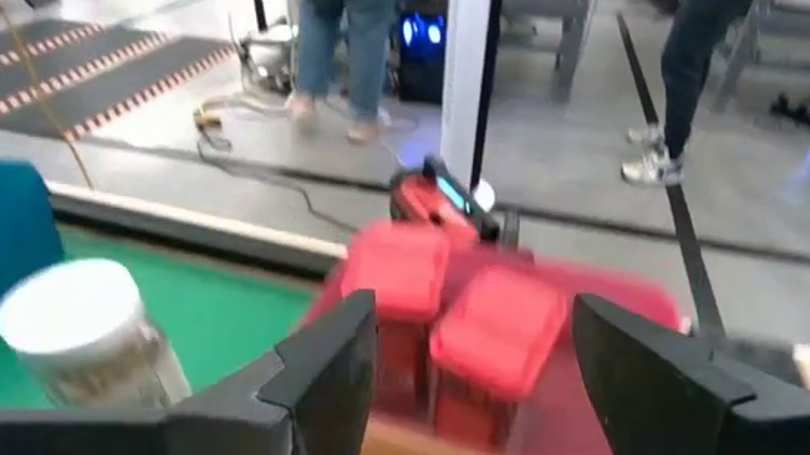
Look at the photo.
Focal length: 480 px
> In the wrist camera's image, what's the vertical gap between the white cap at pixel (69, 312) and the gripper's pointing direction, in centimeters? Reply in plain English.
According to the wrist camera, the white cap at pixel (69, 312) sits relative to the claw's center line at 3.9 centimetres down.
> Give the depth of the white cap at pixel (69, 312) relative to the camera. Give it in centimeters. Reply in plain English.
The white cap at pixel (69, 312) sits 18.2 centimetres from the camera.
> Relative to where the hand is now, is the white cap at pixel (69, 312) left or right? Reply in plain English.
Aligning the TCP with the white cap at pixel (69, 312) requires a shift to the left.
